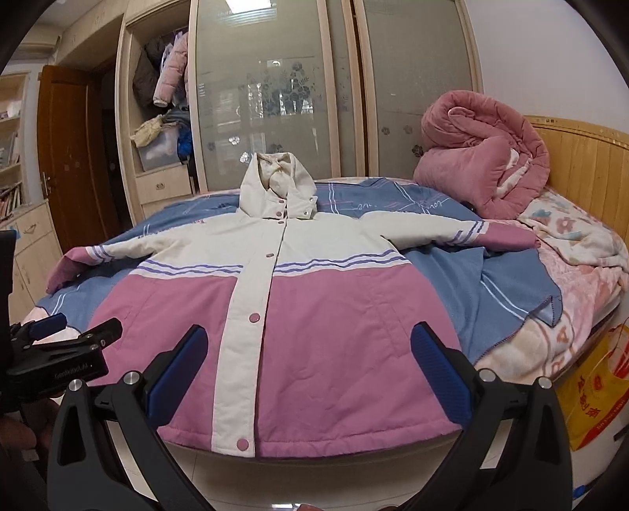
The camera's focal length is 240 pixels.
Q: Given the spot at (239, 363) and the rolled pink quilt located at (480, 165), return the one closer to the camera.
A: The spot at (239, 363) is closer to the camera.
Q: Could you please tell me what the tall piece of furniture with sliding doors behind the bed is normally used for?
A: Storing clothes and other belongings
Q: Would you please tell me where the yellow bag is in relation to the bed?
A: The yellow bag is next to the bed, on the right side.
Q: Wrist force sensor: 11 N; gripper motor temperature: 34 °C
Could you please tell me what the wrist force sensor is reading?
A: 11 N
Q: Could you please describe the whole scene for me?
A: This is a bedroom with a pink and white jacket spread out across a bed, and bedding bundled near the wooden headboard. Behind the bed is a wardrobe with sliding doors, partly open to show clothes inside, and a brown door stands to the left. Black gripper parts with blue pads are visible in the foreground.
